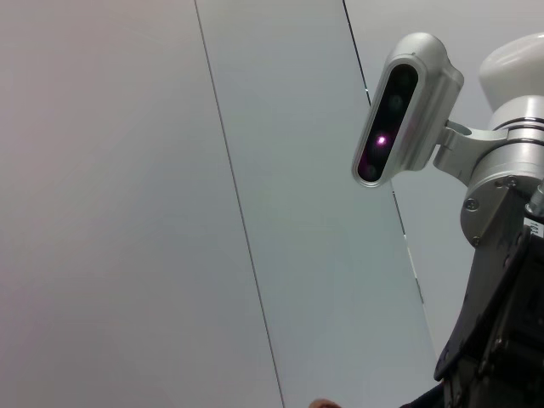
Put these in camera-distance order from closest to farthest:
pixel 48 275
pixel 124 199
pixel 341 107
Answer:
1. pixel 48 275
2. pixel 124 199
3. pixel 341 107

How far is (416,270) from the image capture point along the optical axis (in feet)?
3.096

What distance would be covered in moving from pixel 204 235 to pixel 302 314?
7.33 inches

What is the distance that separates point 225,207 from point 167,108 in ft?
0.449

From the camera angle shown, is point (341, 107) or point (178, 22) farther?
point (341, 107)

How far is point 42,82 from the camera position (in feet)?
1.633

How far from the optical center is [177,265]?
1.835ft

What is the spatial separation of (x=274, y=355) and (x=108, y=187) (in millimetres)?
285

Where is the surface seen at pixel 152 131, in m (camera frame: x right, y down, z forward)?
(-0.127, -0.084, 0.581)

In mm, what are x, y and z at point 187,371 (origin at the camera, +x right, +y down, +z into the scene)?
(-81, 170, 535)

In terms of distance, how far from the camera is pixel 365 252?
0.842 m

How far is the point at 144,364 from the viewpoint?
1.646ft

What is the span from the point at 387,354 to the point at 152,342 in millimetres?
428

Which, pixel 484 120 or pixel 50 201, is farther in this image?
pixel 484 120

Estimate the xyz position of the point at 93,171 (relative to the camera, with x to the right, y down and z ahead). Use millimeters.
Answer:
(-171, -35, 514)

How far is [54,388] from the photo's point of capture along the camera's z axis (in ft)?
1.432

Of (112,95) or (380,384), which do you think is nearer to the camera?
(112,95)

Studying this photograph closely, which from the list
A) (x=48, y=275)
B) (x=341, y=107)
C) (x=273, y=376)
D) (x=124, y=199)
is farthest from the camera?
(x=341, y=107)

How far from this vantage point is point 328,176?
0.816 meters

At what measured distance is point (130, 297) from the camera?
508 mm

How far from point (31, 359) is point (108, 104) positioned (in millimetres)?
262

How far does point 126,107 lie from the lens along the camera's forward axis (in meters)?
0.562

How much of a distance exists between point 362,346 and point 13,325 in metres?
0.498
